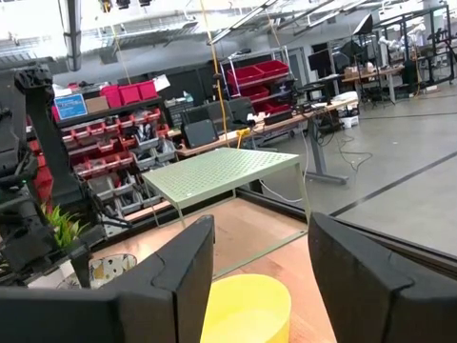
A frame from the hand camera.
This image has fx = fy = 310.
1. Check the distance from my fingertips to the yellow bowl at 248,315. Reply in plain English.
Distance from the fingertips to the yellow bowl at 248,315: 29.4 centimetres.
